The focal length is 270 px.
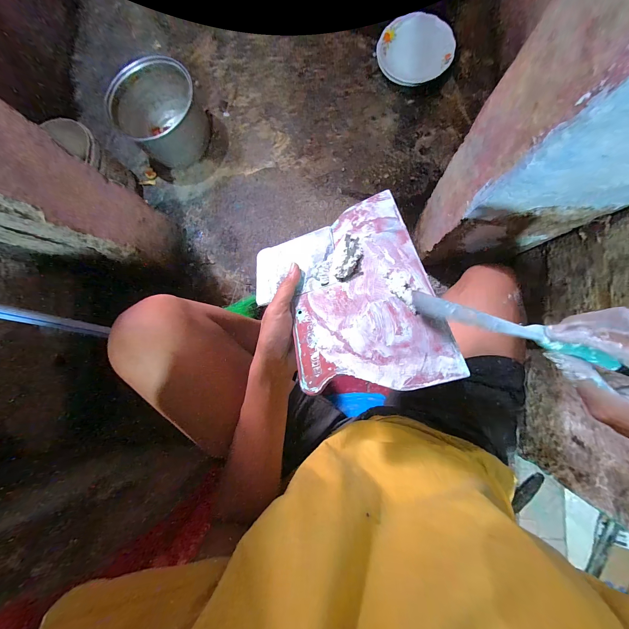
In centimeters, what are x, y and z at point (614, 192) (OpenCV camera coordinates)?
(35.4, -14.4, 31.4)

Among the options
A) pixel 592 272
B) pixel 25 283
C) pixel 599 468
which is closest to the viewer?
pixel 592 272

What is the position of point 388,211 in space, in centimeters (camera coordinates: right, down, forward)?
(8.0, -11.1, 28.7)

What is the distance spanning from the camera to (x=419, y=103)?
2.540ft

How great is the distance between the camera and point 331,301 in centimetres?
28.0

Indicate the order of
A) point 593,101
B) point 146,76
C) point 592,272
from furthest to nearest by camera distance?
point 146,76 → point 592,272 → point 593,101

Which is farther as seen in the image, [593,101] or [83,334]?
[83,334]

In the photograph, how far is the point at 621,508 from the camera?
408 millimetres

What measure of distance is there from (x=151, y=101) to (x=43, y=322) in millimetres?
685

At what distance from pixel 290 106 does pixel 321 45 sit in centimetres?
20.3

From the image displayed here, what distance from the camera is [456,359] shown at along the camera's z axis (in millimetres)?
207

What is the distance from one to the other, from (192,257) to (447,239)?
64.5 centimetres

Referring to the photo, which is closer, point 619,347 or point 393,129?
point 619,347

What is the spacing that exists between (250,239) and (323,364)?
59.7cm

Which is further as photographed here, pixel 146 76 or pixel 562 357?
pixel 146 76

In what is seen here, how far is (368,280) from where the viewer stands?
26.8 cm

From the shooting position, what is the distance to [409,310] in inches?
9.40

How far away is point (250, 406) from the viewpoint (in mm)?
304

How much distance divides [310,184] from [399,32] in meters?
0.51

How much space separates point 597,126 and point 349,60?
2.790 feet

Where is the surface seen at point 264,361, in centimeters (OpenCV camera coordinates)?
(-5.4, 5.0, 28.9)

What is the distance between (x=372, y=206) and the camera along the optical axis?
300mm

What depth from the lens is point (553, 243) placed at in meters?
0.47
